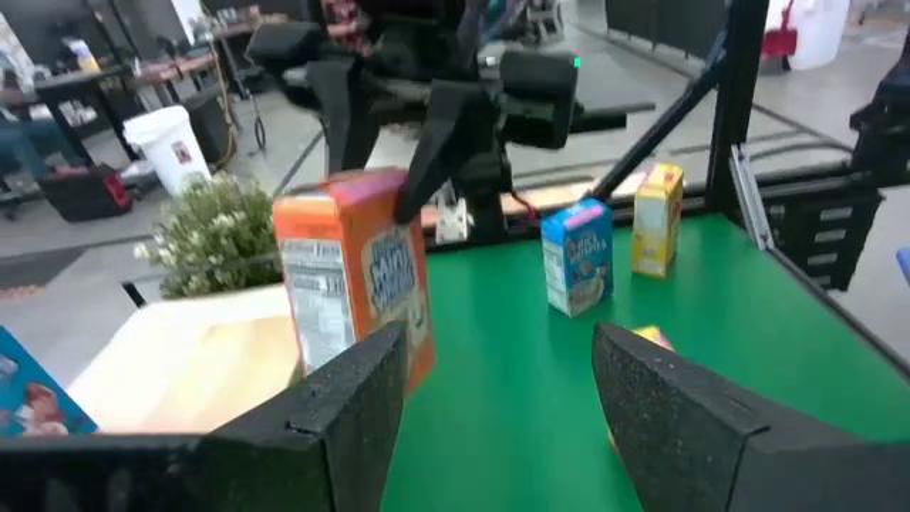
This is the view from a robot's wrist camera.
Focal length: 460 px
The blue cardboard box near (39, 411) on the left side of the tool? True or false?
True

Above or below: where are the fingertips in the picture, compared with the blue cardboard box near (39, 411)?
Above

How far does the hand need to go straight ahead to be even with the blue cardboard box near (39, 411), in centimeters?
14.1

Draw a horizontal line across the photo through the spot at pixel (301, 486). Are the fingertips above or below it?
Above

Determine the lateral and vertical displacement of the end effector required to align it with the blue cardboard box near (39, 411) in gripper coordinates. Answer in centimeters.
27.6 to the left, then 13.3 down

